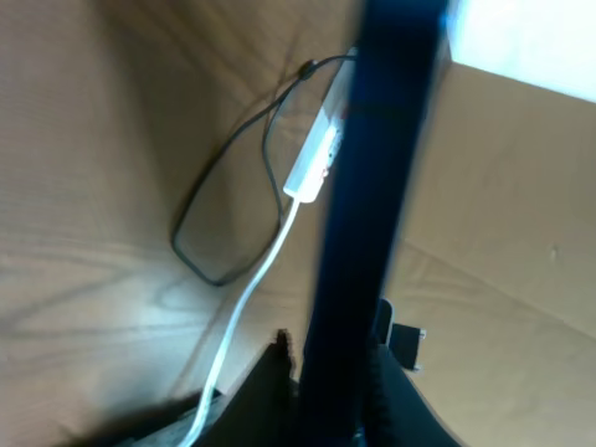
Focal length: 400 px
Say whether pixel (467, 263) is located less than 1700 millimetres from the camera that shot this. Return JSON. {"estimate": true}
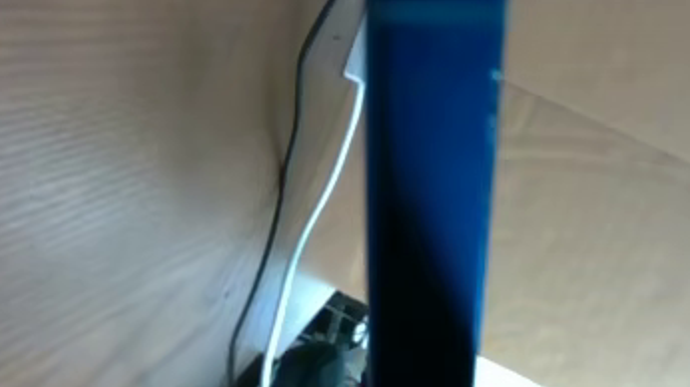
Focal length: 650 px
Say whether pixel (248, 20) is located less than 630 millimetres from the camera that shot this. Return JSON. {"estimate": true}
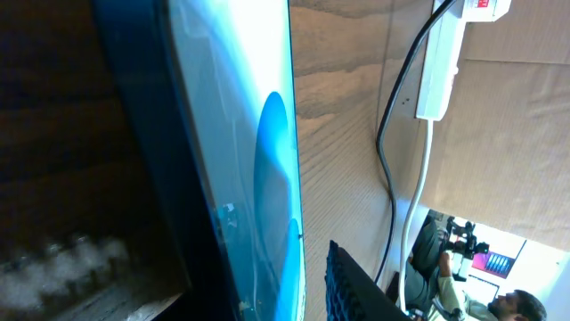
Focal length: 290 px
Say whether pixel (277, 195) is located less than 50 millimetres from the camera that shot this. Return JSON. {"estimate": false}
